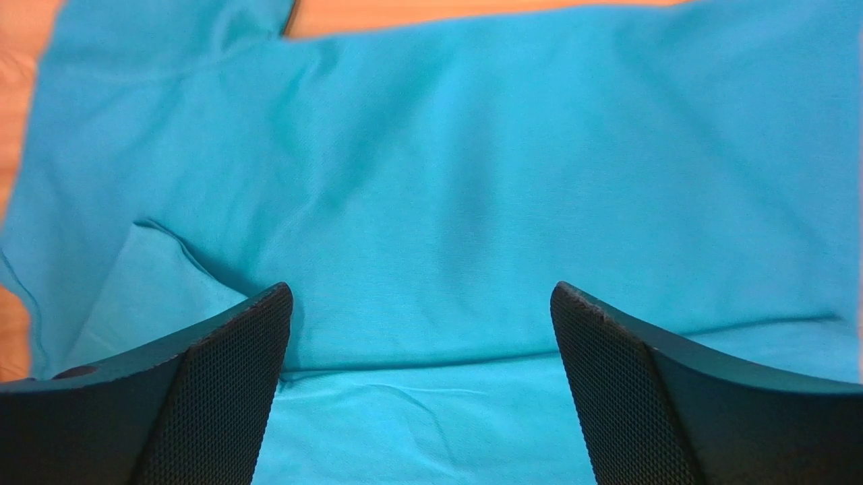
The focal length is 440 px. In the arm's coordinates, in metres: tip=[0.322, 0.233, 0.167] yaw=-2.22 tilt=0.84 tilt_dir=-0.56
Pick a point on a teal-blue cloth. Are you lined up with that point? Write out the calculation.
Teal-blue cloth: at (423, 169)
Going straight down, the gripper lands at: (447, 256)
Offset right in the image: about -0.016 m
Offset up in the image: about 0.059 m
Image right, in the arm's axes = (cos(yaw), sin(yaw)) = (cos(-2.22), sin(-2.22)) = (-0.605, -0.797)
Image up, in the arm's axes = (-sin(yaw), cos(yaw)) = (0.797, -0.605)
Move = offset right * image right + offset up * image up = -0.016 * (-0.605, -0.797) + 0.059 * (0.797, -0.605) = (0.057, -0.023) m
Target = tip + move = (0.322, 0.233) + (0.057, -0.023) = (0.379, 0.210) m
Length of the move = sqrt(0.057^2 + (-0.023)^2) = 0.061 m
Lined up (within 0.02 m)? 0.061 >= 0.02, so no
